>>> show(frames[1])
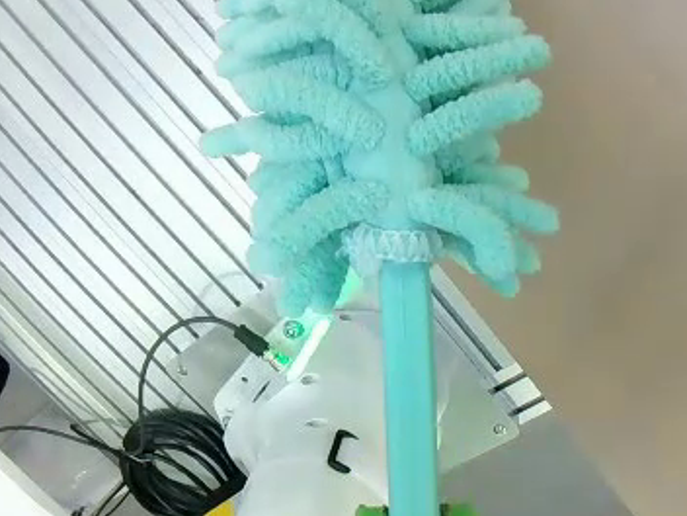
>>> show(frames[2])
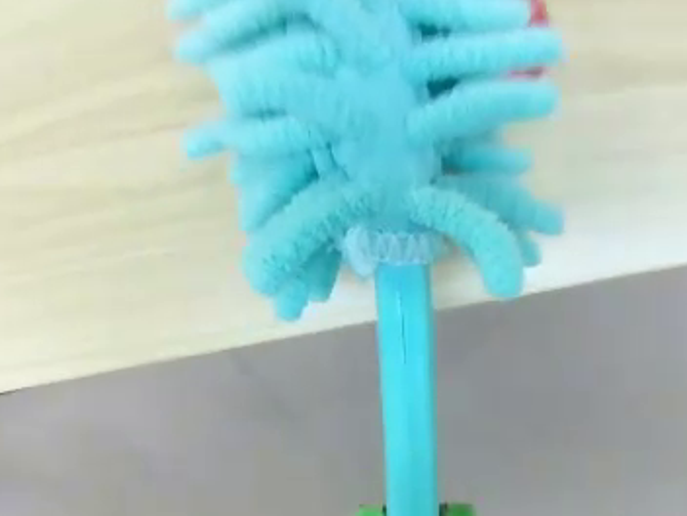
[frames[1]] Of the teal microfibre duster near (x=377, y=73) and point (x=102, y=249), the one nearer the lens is the teal microfibre duster near (x=377, y=73).
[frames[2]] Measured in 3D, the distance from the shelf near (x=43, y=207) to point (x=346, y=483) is 39.0 centimeters.
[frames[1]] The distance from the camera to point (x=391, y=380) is 12.1 centimeters.
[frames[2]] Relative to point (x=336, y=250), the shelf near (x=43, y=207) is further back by 8.8 centimeters.
